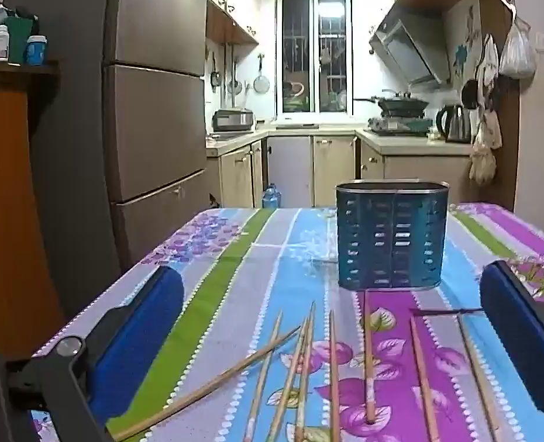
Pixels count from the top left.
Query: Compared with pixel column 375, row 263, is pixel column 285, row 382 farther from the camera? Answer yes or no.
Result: no
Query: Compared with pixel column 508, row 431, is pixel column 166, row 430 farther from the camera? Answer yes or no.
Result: yes
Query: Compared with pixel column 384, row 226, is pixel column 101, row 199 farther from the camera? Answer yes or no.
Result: yes
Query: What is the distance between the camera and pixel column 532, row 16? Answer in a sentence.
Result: In this image, the depth of pixel column 532, row 16 is roughly 107.0 cm.
